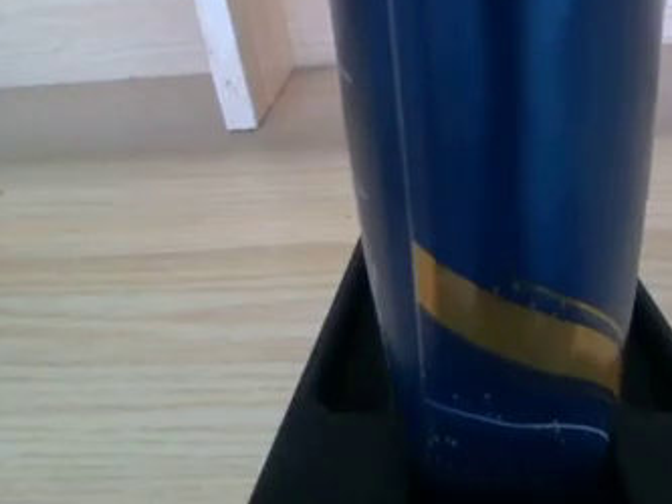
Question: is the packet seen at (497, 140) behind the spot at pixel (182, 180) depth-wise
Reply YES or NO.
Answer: NO

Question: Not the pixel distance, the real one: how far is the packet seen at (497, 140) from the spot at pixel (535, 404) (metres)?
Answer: 0.029 m

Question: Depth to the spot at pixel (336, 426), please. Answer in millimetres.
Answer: 79 mm

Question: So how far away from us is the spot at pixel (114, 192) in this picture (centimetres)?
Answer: 34.2 cm

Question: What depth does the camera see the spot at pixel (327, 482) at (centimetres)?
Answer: 7.2 cm

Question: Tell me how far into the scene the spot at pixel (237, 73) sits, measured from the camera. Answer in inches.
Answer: 14.6 in

